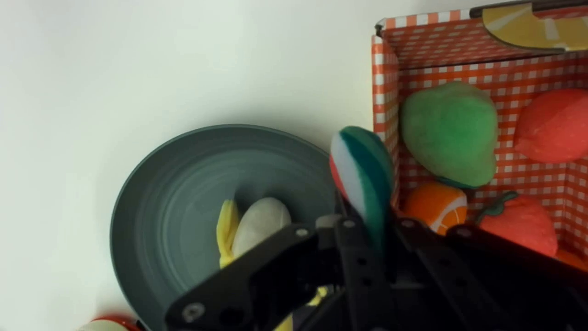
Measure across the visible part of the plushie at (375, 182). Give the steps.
Actual size ≈ 2.4 cm
Edge pixels: (347, 200), (392, 172)
Size in pixels = √((392 − 347)² + (200 − 172)²) = 53 px
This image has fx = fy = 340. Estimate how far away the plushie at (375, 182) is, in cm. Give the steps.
Depth = focal length × actual size ÷ size in pixels = 340 × 2.4 ÷ 53 = 15.4 cm
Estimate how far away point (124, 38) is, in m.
0.298
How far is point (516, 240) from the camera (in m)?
0.252
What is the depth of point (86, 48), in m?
0.304
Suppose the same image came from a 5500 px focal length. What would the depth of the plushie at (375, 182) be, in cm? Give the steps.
Depth = focal length × actual size ÷ size in pixels = 5500 × 2.4 ÷ 53 = 249.1 cm
